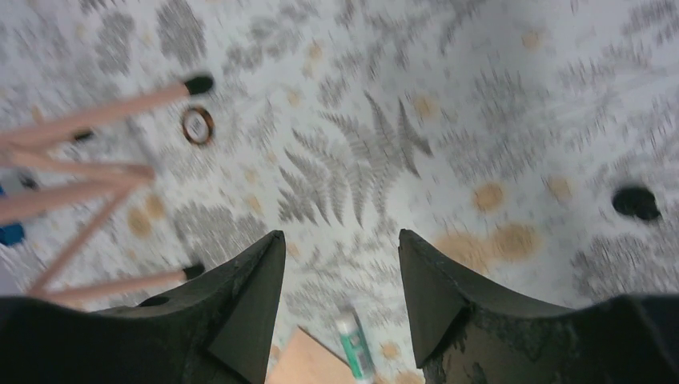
Tell me the gap between the fingertips and the glue stick.
20.2cm.
